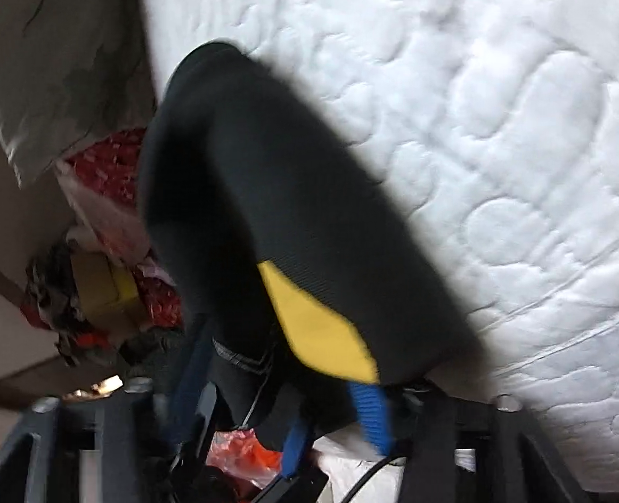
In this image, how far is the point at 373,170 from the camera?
0.091 m

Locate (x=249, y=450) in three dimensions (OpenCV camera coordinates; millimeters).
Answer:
(-104, 380, 532)

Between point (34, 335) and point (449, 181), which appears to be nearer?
point (449, 181)

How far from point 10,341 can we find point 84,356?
0.597 metres

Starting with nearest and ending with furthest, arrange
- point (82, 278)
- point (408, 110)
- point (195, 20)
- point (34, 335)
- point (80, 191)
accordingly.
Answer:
point (408, 110)
point (195, 20)
point (80, 191)
point (82, 278)
point (34, 335)

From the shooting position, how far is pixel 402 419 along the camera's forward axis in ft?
0.267

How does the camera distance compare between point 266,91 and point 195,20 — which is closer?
point 266,91

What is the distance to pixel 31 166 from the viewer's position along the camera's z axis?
13.84 inches

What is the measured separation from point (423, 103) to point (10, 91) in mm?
466

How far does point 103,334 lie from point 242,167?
45.74 inches

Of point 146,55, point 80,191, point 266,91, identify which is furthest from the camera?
point 80,191

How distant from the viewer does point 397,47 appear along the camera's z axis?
63 millimetres

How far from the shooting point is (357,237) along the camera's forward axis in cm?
8.3

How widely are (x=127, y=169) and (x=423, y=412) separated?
27.17 inches

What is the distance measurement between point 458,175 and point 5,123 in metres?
0.515

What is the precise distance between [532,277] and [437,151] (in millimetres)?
37

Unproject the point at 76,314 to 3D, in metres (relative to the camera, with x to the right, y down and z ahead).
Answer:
(-0.767, 0.221, 0.879)

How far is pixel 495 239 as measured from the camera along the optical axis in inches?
2.63

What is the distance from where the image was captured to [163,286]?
98.5 cm

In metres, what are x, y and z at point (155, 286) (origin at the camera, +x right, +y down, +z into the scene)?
(-0.503, 0.120, 0.989)

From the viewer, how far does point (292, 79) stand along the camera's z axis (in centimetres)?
10.1

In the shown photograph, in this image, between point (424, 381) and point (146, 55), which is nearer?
point (424, 381)

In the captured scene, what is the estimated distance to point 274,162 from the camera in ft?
0.283
